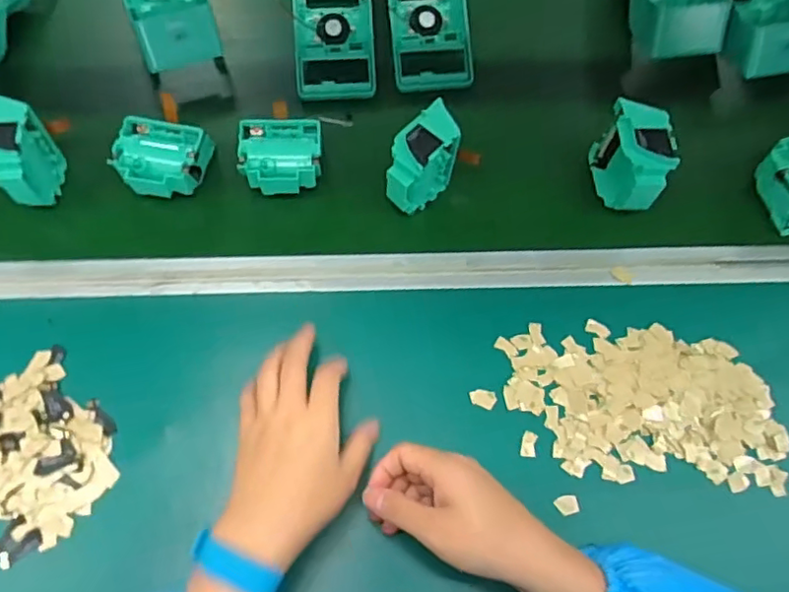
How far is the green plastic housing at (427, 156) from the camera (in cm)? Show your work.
Opposite edges: (439, 97), (405, 214)
Real span ≈ 10.9 cm
Apparent span = sqrt((439 - 405)^2 + (214 - 97)^2) = 122 px
Focal length ≈ 590 px
Distance from the camera = focal length * real span / apparent span = 590 * 10.9 / 122 = 52.7 cm
